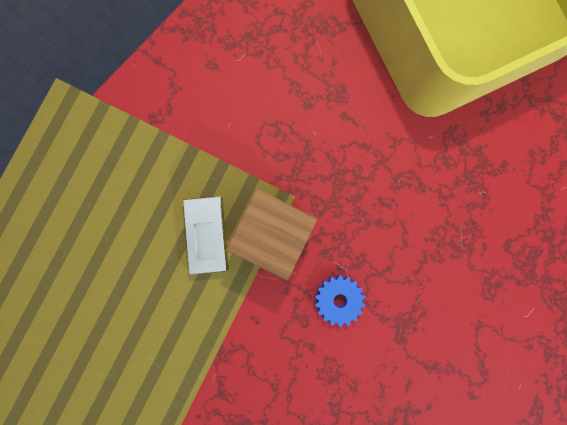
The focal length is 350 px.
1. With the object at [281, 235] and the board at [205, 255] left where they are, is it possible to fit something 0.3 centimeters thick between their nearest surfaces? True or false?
True.
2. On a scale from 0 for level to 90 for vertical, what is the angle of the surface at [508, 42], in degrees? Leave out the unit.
0
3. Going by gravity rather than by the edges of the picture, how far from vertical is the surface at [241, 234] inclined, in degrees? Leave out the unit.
90
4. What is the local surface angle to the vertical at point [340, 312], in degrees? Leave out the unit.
89
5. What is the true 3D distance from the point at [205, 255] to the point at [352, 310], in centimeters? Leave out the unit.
14.1
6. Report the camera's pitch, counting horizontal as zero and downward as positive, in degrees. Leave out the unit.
87
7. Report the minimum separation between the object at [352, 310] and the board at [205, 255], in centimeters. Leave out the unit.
8.2
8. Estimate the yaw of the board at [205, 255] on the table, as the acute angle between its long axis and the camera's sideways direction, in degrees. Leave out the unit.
84
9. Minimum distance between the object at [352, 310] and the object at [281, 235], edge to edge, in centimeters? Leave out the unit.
3.1
